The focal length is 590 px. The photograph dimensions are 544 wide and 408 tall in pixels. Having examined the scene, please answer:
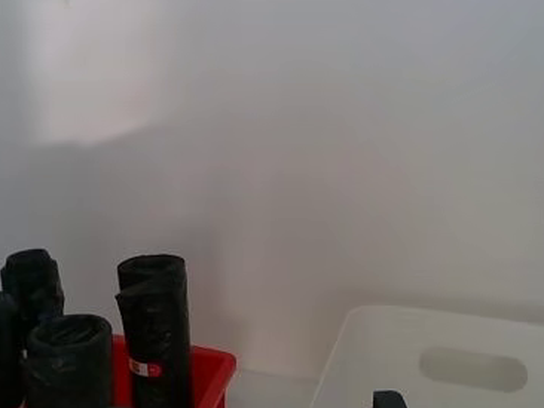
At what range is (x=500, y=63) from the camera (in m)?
0.460

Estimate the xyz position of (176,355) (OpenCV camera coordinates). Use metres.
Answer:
(-0.068, 0.108, 0.409)

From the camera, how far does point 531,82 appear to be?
0.458 meters

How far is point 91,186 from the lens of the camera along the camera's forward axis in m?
0.571

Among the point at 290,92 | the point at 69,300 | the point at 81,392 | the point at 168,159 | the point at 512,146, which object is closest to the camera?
the point at 81,392

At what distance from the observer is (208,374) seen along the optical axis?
468 millimetres

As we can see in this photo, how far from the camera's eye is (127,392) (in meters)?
0.485

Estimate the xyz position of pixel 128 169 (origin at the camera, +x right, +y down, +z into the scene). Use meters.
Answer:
(-0.138, -0.032, 0.558)

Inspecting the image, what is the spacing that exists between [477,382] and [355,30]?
11.66 inches

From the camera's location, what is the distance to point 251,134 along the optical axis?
52.2 cm

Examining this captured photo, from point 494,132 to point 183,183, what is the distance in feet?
0.890

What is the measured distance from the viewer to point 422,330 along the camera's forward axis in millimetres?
462

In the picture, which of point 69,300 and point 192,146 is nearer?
point 192,146

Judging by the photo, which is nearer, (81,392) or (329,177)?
(81,392)

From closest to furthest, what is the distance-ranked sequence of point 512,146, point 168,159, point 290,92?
point 512,146, point 290,92, point 168,159

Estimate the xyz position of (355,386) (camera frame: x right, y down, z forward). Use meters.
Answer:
(0.066, 0.144, 0.458)

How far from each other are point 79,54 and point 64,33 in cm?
2.3

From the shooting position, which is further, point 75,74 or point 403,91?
point 75,74

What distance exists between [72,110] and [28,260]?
0.643 ft

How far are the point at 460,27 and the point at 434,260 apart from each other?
0.625 ft

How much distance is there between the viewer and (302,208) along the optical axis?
1.733 feet

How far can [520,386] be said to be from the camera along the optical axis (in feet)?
1.489

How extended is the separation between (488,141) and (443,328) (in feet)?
0.500
